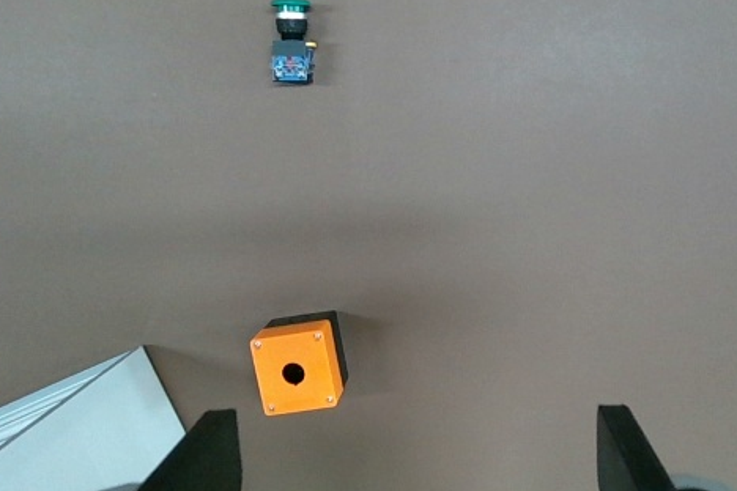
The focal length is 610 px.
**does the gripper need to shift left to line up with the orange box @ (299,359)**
Yes.

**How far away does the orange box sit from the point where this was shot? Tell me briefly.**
Around 57.8 centimetres.

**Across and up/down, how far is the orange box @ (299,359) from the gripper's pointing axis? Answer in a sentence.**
You'd move 13.6 centimetres left and 14.3 centimetres down.

